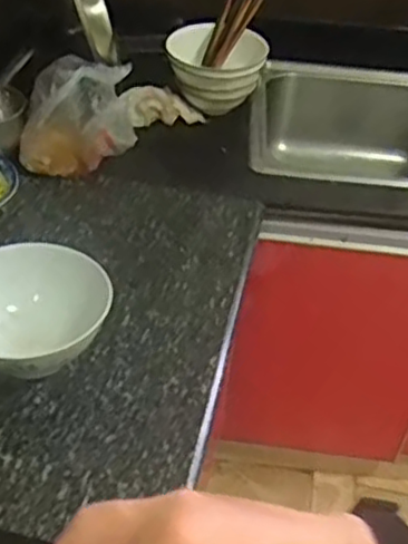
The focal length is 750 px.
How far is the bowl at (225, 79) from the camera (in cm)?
131.6
